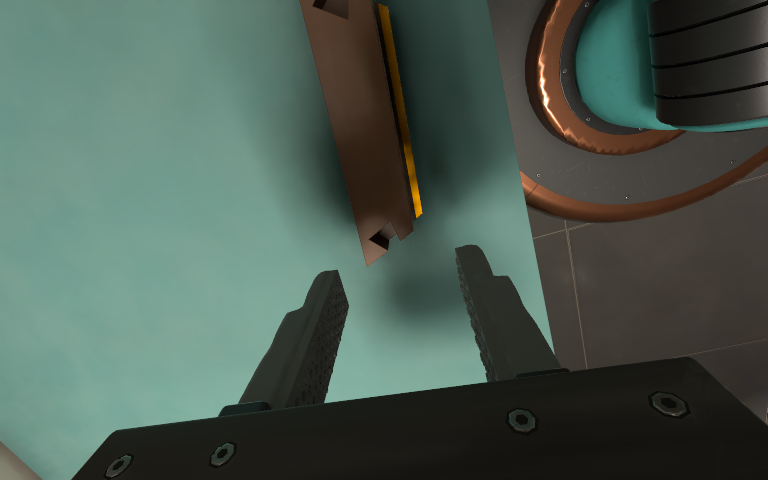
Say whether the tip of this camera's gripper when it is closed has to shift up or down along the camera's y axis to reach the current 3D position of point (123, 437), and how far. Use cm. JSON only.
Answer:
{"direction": "down", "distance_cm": 2.3}

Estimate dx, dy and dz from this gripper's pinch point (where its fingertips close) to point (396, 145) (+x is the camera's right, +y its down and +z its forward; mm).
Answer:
(-1, -63, 16)

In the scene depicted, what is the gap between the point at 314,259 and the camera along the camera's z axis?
8.66 inches

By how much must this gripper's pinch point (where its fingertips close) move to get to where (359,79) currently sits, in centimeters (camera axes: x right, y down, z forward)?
(-1.8, -9.0, 0.5)

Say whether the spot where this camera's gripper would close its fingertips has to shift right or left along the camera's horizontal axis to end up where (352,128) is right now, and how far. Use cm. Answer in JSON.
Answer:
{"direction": "left", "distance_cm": 2.2}

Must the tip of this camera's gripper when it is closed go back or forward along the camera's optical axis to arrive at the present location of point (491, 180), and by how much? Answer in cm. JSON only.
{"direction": "forward", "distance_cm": 4.2}

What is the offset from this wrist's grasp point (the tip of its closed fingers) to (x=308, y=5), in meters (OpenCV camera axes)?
(-0.039, -0.117, -0.005)

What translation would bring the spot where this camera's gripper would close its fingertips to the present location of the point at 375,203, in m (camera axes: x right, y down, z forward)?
(-0.011, -0.036, 0.028)

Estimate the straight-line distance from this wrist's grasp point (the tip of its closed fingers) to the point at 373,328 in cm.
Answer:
9.9

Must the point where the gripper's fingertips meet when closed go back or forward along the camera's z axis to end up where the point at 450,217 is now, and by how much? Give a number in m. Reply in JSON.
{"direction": "forward", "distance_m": 0.052}

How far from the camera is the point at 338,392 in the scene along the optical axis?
10.43 inches

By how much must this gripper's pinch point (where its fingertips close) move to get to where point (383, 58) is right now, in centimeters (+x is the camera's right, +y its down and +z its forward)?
(-0.7, -10.5, 1.5)

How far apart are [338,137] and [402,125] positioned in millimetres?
35

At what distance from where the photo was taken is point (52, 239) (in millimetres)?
224

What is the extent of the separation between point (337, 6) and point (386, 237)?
11.8 cm

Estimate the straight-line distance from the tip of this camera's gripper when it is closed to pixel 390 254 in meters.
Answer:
0.065

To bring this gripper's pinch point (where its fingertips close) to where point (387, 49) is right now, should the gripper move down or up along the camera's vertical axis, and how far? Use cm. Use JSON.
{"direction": "up", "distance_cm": 10.8}

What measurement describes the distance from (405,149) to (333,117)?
0.041 metres

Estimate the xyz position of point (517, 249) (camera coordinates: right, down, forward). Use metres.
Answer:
(0.082, 0.006, 0.210)

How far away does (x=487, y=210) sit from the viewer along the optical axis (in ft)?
0.660
